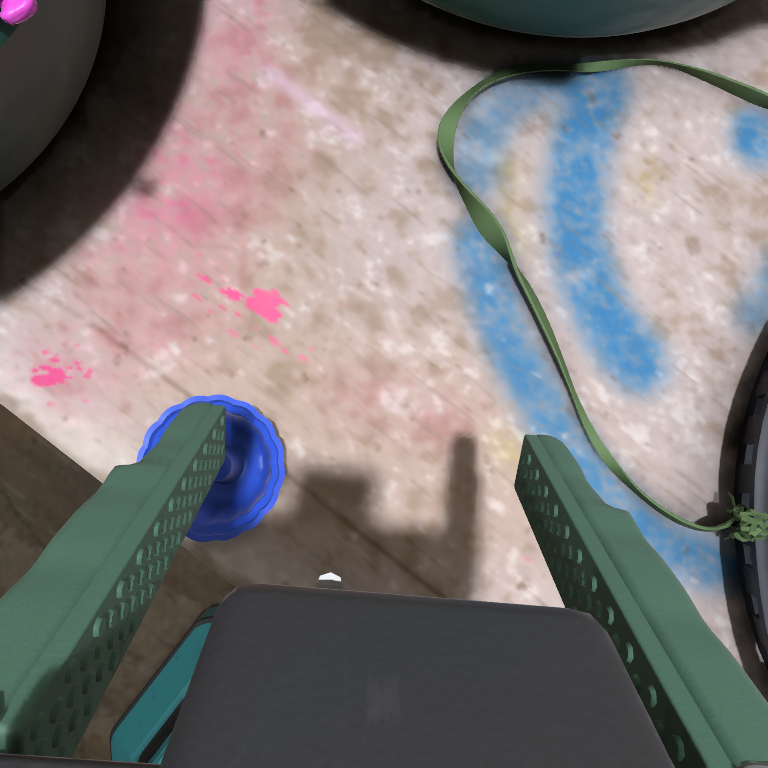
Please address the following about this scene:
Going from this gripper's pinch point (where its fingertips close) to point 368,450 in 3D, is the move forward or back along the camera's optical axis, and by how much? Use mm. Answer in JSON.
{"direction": "forward", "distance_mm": 111}

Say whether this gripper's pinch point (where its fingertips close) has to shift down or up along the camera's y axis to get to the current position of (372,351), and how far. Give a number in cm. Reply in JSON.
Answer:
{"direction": "up", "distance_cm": 3.2}

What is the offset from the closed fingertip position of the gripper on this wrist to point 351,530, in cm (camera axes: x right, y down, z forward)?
(-1.2, 4.9, 10.7)

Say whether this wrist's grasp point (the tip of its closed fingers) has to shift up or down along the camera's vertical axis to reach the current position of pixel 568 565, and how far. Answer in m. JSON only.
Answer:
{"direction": "down", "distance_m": 0.020}

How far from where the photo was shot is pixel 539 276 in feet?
0.953

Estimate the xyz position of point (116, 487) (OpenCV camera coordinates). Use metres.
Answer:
(-0.052, 0.020, 0.118)

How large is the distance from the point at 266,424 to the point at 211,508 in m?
0.051

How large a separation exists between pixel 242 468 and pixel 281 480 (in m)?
0.033

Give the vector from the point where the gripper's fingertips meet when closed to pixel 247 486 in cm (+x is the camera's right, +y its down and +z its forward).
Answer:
(-5.8, 2.9, 10.5)

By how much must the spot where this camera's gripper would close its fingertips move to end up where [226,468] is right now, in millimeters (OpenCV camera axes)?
(-63, 18, 88)

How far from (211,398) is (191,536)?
56 millimetres

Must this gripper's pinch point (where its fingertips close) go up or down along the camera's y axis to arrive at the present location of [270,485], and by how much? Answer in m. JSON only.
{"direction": "down", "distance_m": 0.024}

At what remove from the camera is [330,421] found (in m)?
0.278

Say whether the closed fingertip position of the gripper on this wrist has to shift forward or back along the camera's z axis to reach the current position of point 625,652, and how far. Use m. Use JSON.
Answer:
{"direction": "back", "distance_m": 0.072}

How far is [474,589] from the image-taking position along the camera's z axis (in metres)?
0.276

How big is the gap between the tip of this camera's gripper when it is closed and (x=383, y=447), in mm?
112

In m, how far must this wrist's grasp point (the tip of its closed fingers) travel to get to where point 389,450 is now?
0.112

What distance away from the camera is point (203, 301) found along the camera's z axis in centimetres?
28.0

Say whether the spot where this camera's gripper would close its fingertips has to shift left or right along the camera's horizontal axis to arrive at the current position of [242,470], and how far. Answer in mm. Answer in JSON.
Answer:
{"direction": "left", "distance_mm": 61}

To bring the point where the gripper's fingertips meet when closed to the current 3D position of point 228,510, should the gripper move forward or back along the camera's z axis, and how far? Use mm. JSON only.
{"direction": "forward", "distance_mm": 99}
